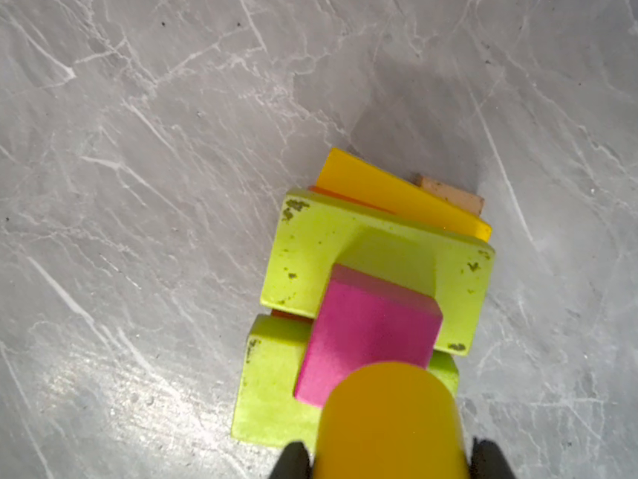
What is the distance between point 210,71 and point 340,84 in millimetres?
48

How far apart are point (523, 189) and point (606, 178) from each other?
0.114 feet

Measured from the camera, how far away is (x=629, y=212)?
18.8 cm

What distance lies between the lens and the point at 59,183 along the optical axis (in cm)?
20.1

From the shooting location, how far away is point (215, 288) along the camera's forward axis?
0.674 feet

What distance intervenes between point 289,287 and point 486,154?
97mm

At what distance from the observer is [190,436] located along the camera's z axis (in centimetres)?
21.9

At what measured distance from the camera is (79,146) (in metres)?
0.198

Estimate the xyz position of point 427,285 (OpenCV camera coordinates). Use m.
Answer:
(0.031, 0.012, 0.137)

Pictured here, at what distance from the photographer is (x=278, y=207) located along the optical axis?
7.77 inches

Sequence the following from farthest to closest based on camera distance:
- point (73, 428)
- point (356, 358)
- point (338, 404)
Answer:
point (73, 428) → point (356, 358) → point (338, 404)

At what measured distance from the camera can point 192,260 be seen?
0.669ft

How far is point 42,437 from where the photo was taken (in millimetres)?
222

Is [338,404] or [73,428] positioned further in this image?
[73,428]

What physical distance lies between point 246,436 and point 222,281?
0.067 metres

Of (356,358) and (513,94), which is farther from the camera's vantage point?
(513,94)

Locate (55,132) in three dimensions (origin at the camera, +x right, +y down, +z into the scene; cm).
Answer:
(-9.5, -3.8, 19.7)

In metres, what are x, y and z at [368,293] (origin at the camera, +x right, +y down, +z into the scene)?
(0.013, 0.012, 0.124)

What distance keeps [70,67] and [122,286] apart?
78mm

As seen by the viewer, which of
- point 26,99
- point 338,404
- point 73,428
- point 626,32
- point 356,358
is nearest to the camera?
point 338,404

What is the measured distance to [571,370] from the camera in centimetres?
20.3

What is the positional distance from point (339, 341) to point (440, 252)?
1.39 inches

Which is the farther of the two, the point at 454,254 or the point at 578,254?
the point at 578,254
